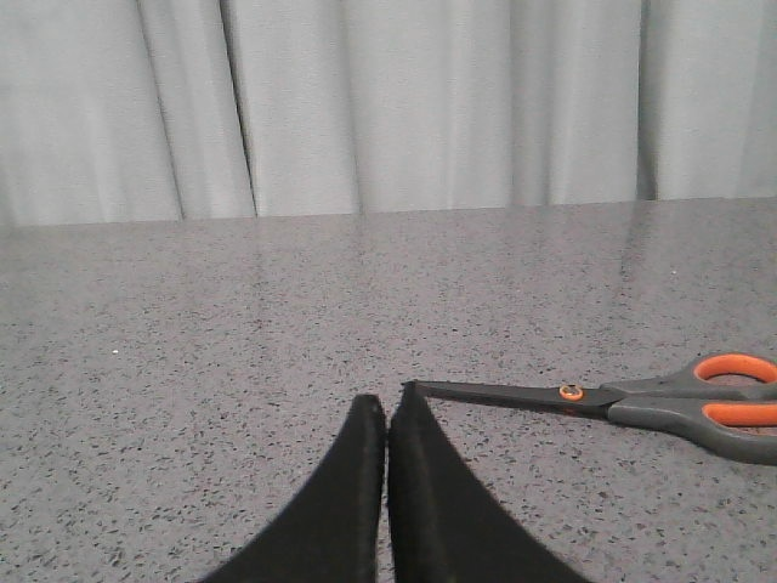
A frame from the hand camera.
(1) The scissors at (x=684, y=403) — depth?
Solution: 0.273 m
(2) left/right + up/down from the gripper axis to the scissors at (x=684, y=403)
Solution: 0.135 m to the right, then 0.081 m down
